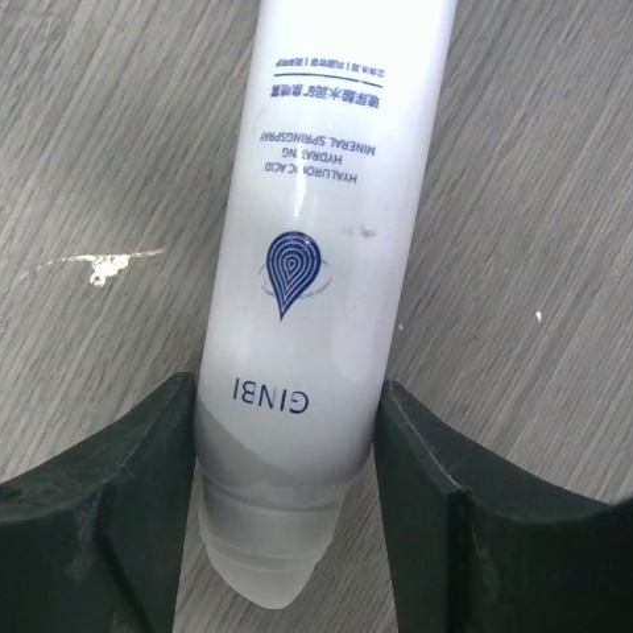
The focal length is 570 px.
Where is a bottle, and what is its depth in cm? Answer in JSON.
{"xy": [347, 53], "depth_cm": 10.6}
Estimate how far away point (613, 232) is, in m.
0.176
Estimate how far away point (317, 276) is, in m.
0.112
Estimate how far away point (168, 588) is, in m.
0.108
